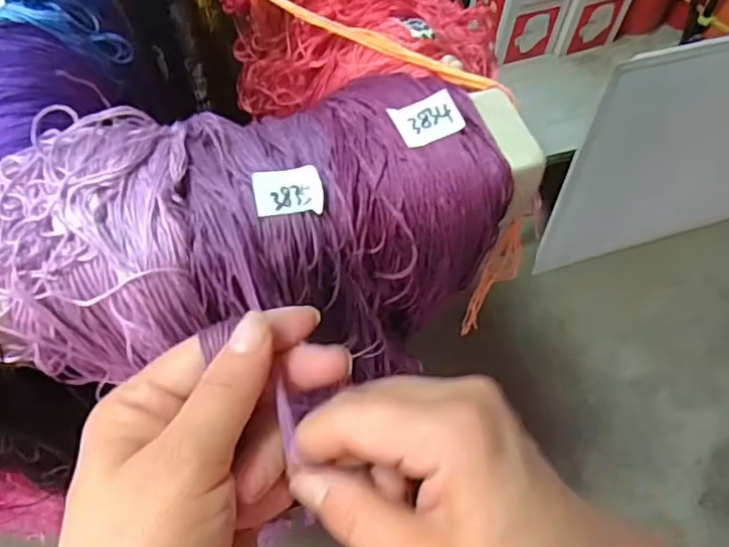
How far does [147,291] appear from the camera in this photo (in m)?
0.230

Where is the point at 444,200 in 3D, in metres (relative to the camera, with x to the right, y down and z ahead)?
(0.033, -0.030, 0.251)

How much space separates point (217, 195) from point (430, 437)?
12.6 cm

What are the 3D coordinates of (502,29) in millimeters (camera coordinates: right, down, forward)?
(252, -445, 1112)

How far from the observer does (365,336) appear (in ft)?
0.992

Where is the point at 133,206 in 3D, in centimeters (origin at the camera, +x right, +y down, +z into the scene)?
(-8.8, -2.5, 23.3)

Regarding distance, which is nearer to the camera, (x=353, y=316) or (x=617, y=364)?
(x=353, y=316)

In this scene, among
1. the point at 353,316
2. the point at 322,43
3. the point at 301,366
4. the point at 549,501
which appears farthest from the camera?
the point at 322,43

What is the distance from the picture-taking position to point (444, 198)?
0.822 feet

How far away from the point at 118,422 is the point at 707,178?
133.5 cm

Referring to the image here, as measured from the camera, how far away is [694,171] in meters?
1.232

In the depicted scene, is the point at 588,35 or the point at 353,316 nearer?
the point at 353,316

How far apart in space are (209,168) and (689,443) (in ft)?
4.190

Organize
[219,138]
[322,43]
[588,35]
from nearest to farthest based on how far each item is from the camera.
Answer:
1. [219,138]
2. [322,43]
3. [588,35]

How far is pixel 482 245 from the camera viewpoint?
0.899 ft

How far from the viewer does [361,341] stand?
30.3 centimetres

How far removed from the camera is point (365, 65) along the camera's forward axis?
0.341m

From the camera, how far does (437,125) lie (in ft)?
0.834

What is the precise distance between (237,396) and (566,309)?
132.1cm

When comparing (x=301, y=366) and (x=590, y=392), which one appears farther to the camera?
(x=590, y=392)

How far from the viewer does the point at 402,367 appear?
1.072ft

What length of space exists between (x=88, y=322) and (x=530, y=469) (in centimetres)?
17.3

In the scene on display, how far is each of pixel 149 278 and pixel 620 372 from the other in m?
1.279
